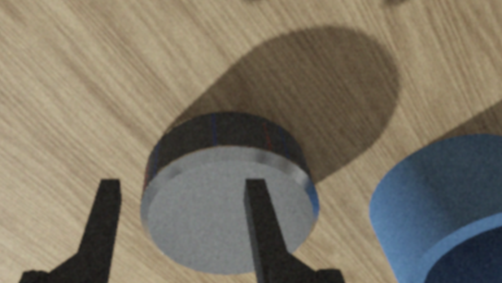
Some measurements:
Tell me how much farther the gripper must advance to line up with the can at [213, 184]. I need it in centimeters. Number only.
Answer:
1.4
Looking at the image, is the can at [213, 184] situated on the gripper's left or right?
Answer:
right
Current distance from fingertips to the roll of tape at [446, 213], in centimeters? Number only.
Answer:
12.0
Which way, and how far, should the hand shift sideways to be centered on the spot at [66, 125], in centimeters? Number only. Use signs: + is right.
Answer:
-5.8
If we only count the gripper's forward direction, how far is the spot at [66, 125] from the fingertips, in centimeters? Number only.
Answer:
5.0
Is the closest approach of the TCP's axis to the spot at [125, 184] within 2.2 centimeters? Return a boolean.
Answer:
false
